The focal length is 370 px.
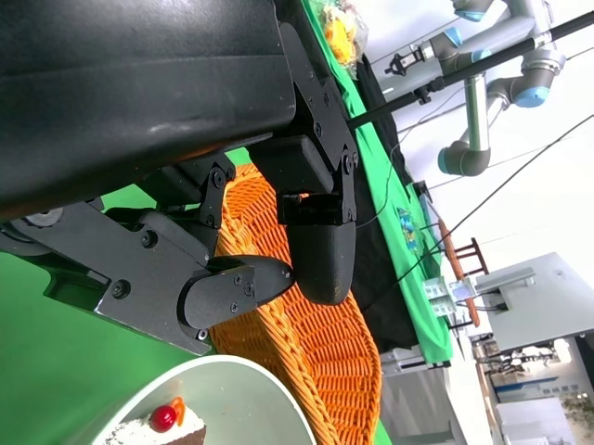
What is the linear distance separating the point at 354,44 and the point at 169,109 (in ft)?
3.290

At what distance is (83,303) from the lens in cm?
7.9

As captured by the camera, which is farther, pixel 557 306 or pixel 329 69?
pixel 557 306

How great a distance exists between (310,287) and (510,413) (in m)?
5.822

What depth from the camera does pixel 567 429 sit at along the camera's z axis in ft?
14.248

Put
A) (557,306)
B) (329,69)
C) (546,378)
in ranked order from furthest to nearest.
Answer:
(546,378)
(557,306)
(329,69)

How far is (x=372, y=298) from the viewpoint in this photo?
3.304 feet

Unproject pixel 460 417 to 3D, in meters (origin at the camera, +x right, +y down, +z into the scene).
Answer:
(0.490, 0.606, 1.120)

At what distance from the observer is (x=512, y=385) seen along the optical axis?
4782 mm

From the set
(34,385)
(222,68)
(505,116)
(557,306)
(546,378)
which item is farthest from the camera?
(546,378)

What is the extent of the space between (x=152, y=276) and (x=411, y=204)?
1.316 metres

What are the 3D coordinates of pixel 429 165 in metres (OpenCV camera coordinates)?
(0.658, -0.304, 1.900)

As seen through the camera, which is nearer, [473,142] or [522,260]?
[473,142]

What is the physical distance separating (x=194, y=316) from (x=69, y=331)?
192 millimetres

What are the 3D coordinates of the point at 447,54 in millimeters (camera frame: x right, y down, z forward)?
(561, -659, 1401)

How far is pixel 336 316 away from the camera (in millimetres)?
462

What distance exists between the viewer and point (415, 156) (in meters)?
1.896

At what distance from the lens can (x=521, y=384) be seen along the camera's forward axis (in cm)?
472.8

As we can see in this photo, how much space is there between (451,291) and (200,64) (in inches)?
41.35

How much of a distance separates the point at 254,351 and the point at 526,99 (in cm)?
161.1

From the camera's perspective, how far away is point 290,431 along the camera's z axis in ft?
0.832

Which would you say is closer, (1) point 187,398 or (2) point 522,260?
(1) point 187,398

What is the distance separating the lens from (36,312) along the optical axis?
22.3 centimetres
